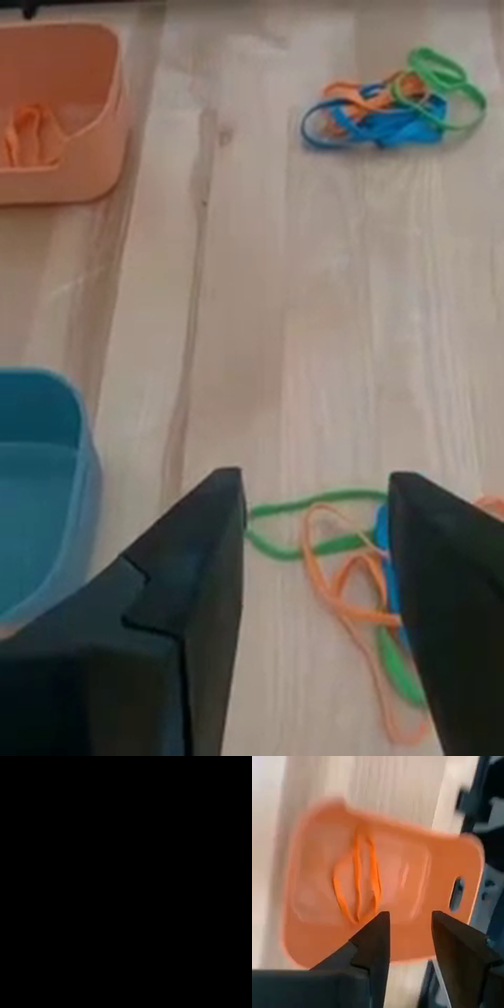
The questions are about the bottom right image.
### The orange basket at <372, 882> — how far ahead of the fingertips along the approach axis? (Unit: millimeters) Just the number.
94

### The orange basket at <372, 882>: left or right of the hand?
left

